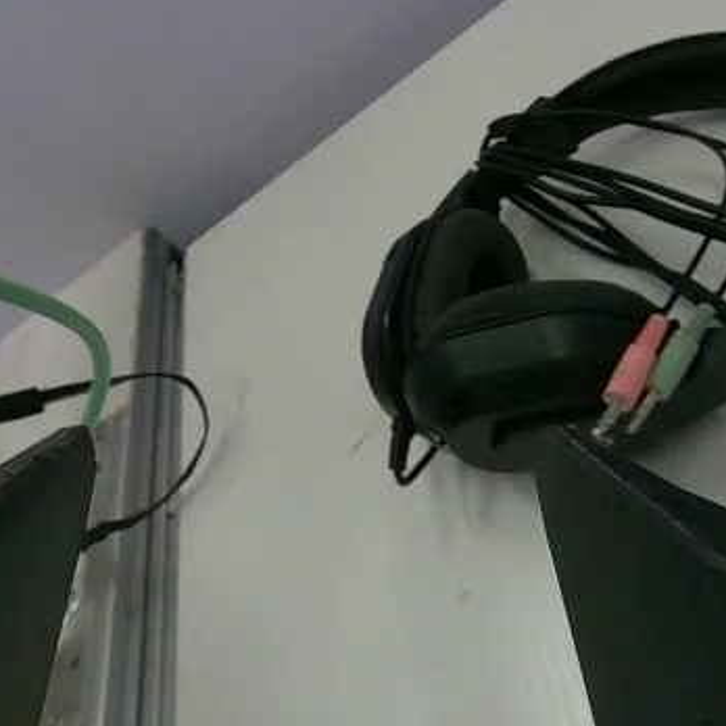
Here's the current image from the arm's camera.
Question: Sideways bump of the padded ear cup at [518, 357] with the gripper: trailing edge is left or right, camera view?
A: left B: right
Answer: A

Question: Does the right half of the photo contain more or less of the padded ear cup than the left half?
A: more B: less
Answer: A

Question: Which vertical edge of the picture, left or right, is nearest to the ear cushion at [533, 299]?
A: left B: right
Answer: B

